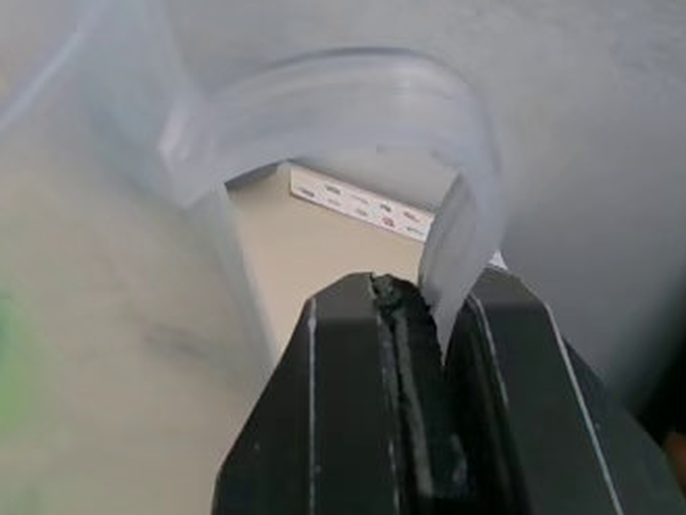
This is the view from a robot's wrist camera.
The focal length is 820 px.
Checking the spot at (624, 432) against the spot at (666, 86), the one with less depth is the spot at (624, 432).
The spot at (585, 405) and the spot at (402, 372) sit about 1.5 cm from each other.
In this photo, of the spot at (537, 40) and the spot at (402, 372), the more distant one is the spot at (537, 40).
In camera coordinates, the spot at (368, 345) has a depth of 7.0 cm.
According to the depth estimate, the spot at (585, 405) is 6.4 cm from the camera.
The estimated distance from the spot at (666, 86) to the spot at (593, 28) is 8.9 cm.
